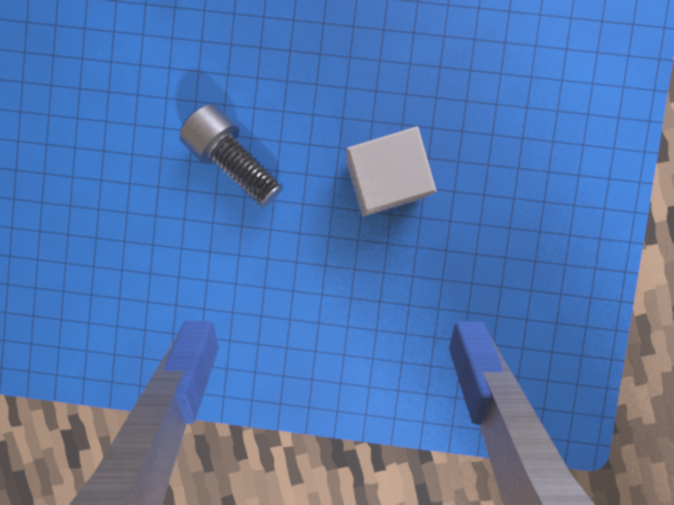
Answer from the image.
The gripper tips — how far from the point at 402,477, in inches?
about 7.9 inches
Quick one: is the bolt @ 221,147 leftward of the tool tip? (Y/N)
Y
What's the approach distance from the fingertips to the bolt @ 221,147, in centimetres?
about 14.6 centimetres
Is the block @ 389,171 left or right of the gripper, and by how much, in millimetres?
29 millimetres to the right
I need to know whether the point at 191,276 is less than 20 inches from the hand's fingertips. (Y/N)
Y
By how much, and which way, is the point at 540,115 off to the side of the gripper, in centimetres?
12.9 centimetres to the right
